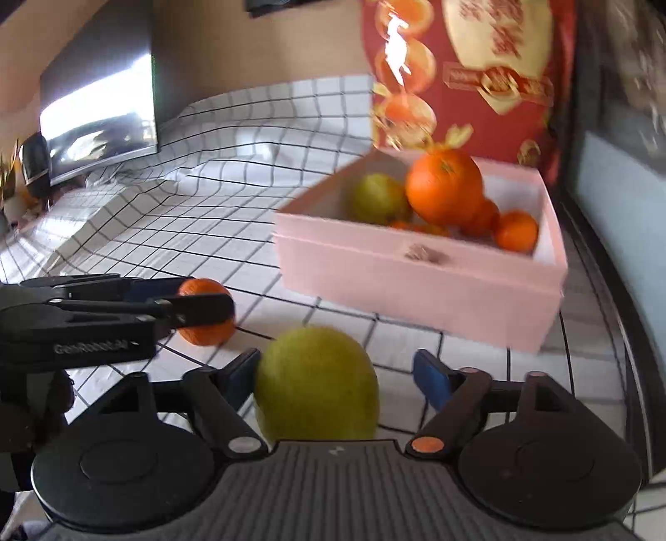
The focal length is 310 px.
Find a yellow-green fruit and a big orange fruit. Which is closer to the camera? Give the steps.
Yellow-green fruit: pixel (315, 389), depth ≈ 10.2 cm
Big orange fruit: pixel (445, 183), depth ≈ 22.3 cm
Compare the depths: 10.2 < 22.3
Closer: yellow-green fruit
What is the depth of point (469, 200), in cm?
23.1
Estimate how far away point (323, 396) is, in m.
0.10
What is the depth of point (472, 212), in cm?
24.0
